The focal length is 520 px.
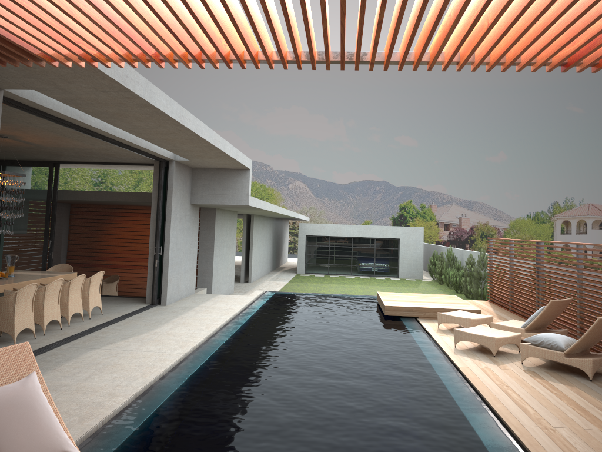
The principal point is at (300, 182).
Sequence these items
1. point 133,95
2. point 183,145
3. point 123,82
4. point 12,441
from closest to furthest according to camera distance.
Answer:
point 12,441 < point 123,82 < point 133,95 < point 183,145

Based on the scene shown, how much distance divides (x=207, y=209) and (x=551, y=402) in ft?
38.5

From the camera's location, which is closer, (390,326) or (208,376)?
(208,376)

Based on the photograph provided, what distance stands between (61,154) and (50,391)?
23.3ft

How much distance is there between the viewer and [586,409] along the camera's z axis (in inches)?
220

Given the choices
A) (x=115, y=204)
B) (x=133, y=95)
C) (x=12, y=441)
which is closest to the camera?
(x=12, y=441)

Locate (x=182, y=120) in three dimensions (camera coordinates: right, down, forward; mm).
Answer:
(-1720, -891, 7544)

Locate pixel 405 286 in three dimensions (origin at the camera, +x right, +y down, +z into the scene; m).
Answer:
(4.72, 4.73, 23.51)

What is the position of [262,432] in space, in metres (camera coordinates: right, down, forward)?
(-0.35, 2.25, 4.66)

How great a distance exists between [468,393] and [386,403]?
44.4 inches

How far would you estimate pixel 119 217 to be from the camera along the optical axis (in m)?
16.5

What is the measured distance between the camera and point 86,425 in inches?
184

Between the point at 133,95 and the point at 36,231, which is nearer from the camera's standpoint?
the point at 133,95

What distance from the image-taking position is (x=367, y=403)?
18.2 ft

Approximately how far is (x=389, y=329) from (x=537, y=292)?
349cm

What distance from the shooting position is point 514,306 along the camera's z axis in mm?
12136

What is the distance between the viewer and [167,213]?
11.8 meters

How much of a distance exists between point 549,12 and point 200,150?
7.94 metres

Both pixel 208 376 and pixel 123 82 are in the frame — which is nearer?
pixel 123 82

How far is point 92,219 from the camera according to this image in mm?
16525

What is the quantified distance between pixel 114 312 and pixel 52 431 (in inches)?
326

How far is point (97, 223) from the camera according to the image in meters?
16.5

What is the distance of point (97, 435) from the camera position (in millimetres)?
4489
